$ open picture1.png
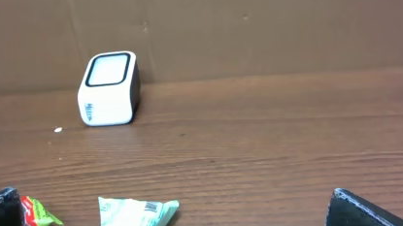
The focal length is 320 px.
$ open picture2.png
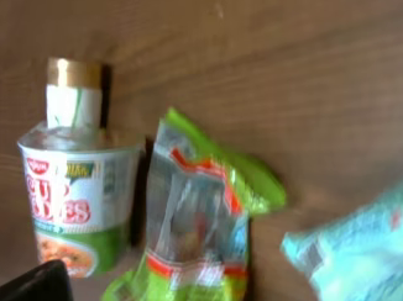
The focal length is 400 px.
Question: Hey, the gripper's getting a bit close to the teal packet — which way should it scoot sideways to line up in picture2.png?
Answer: right

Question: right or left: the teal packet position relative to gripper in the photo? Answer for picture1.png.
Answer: left

